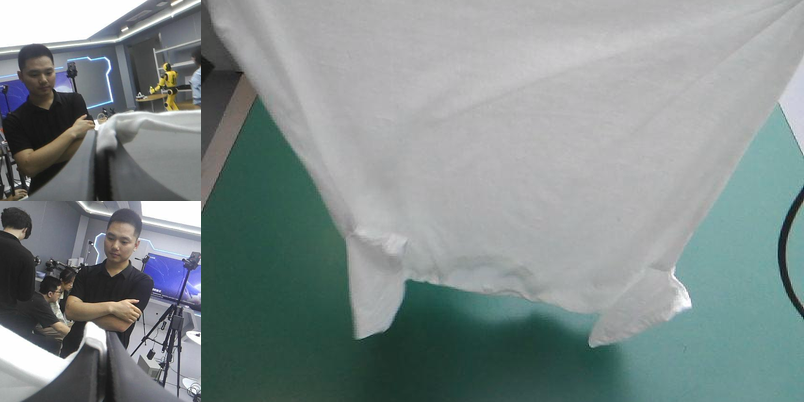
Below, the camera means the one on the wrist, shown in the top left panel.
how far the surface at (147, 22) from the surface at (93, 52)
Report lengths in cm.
167.9
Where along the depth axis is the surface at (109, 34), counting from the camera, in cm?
563.3
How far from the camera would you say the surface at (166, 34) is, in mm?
5079
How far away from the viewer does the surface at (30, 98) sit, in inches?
41.6
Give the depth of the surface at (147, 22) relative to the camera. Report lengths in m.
4.921
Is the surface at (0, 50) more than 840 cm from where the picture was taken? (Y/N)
N
